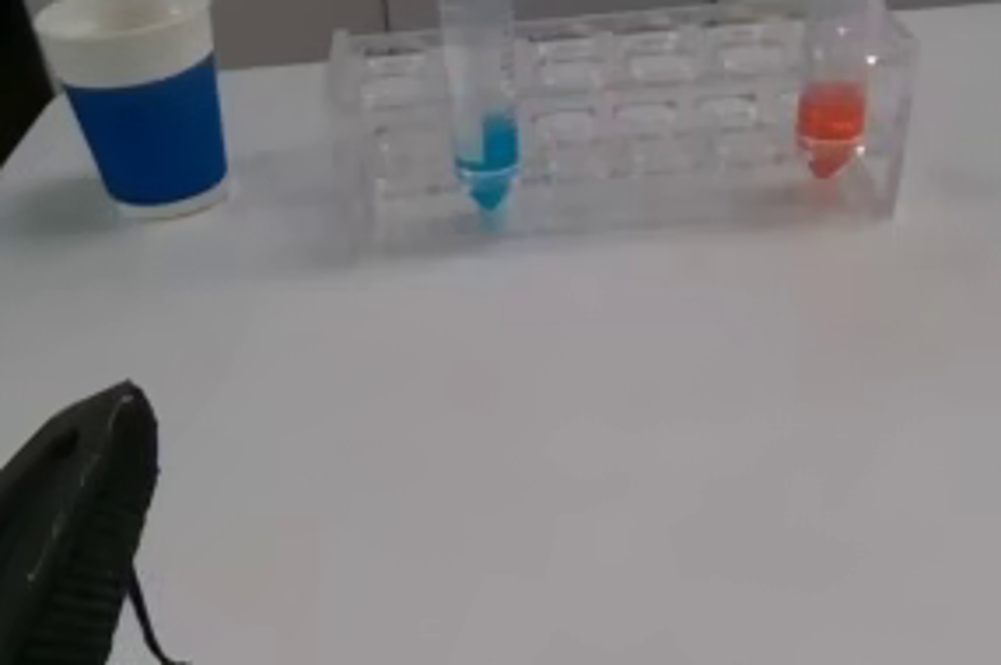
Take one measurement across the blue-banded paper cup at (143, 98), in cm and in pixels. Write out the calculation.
Actual size ~ 6.3 cm
Opposite edges: (72, 106), (215, 91)
Apparent size = sqrt((215 - 72)**2 + (106 - 91)**2) = 144 px
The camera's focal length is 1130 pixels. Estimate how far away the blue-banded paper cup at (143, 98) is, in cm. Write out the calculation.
Depth = focal length * actual size / apparent size = 1130 * 6.3 / 144 = 49.4 cm
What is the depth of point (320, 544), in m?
0.36
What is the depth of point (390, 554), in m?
0.36
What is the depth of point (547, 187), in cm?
48.8
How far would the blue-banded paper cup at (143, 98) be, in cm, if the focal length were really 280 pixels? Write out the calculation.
Depth = focal length * actual size / apparent size = 280 * 6.3 / 144 = 12.2 cm
